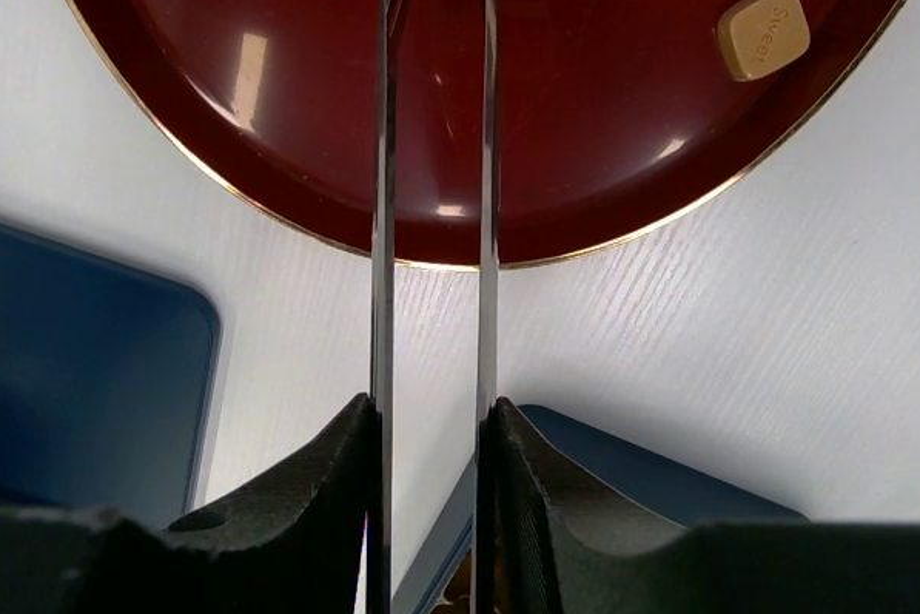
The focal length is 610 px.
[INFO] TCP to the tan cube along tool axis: 5.0 in
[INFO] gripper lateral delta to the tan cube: Right by 4.4 in
